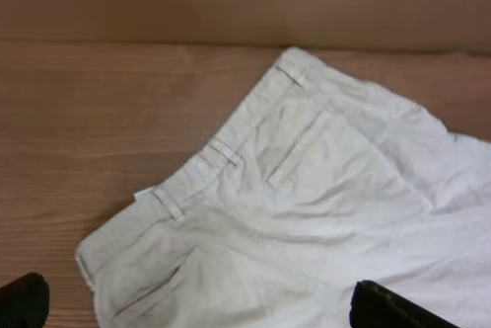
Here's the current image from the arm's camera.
To close up the packing gap between the gripper and the pocket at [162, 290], which direction should the pocket be pushed, as seen from the camera, left or right?
=> Right.
From the wrist camera's view, if the gripper slides right, is it moving toward or away from the pocket?
=> Away from.
